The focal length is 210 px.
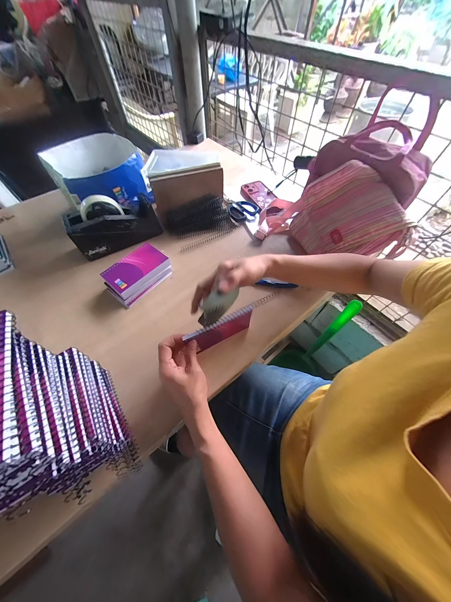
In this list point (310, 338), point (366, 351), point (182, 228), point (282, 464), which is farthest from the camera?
point (310, 338)

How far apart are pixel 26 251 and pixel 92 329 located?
0.351 m

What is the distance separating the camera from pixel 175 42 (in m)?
0.725

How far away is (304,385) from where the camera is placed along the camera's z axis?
1.642ft

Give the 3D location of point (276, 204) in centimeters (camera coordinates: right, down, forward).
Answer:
(15.5, -29.3, 62.1)

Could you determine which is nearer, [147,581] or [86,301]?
[86,301]

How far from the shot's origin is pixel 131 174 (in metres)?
0.547

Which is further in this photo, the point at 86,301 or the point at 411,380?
the point at 86,301

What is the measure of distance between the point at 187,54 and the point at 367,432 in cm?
115.5

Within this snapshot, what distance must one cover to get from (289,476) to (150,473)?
100.1cm

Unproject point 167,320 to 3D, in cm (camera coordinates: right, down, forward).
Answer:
(-12.4, 4.2, 43.9)

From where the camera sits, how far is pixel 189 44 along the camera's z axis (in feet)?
2.312

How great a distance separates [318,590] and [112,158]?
951 mm

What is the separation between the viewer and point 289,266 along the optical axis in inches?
14.05

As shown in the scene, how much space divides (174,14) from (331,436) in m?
1.188

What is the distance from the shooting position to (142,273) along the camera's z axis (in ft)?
1.491

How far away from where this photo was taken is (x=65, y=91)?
5.216 feet

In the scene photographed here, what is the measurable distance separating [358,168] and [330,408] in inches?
18.57

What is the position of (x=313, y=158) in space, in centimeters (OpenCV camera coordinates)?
(23.9, -38.8, 55.9)

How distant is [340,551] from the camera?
0.155m

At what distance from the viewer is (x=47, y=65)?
59.91 inches

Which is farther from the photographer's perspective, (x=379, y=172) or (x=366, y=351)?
(x=366, y=351)

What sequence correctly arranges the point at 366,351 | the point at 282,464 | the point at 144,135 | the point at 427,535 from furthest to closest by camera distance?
1. the point at 144,135
2. the point at 366,351
3. the point at 282,464
4. the point at 427,535
